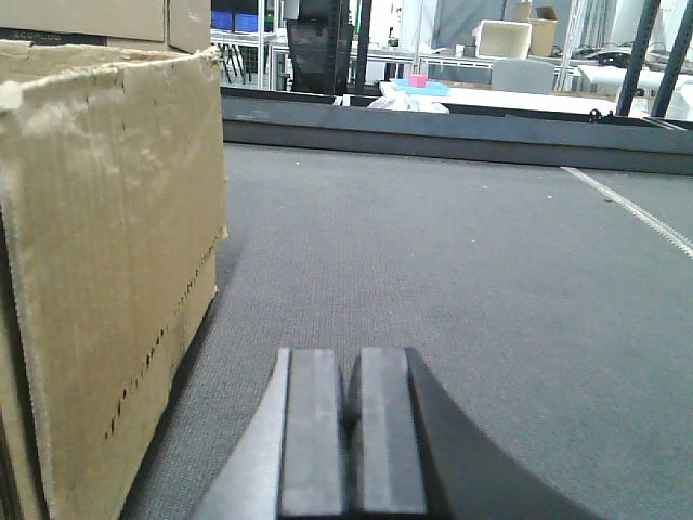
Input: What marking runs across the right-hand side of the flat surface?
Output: a pale straight line
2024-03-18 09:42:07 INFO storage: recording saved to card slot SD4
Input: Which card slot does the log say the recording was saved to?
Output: The log says the recording was saved to card slot SD4.
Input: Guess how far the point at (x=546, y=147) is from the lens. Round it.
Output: approx. 103cm
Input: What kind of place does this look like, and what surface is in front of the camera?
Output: It looks like a workshop or lab, with a flat dark grey surface in front of the camera.
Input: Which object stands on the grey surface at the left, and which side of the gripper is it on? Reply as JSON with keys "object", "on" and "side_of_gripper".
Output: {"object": "cardboard box", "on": "grey surface", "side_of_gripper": "left"}
